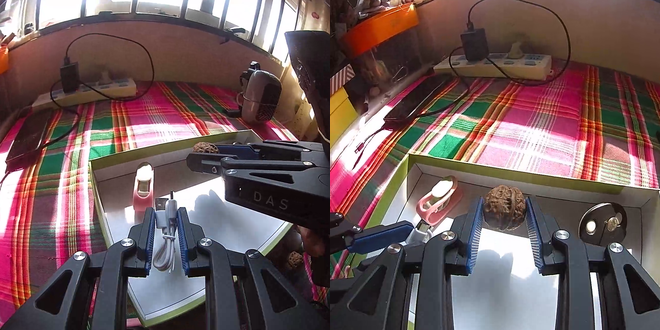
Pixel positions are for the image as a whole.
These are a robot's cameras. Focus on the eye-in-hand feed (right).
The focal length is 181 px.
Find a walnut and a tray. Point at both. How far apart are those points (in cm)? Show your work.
Walnut: at (504, 208), depth: about 10.5 cm
Tray: at (533, 177), depth: about 14.2 cm
Gap across the image: about 2.8 cm
Depth gap = 14.2 - 10.5 = 3.7 cm
Total distance = sqrt(gap across the image^2 + depth gap^2) = sqrt(2.8^2 + 3.7^2) = 4.6 cm
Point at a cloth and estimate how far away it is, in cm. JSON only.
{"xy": [542, 123], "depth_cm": 22.5}
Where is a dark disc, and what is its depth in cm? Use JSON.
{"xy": [604, 223], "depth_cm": 11.4}
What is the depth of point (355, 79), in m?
0.359
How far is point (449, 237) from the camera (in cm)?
7.7
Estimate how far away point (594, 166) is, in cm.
17.4
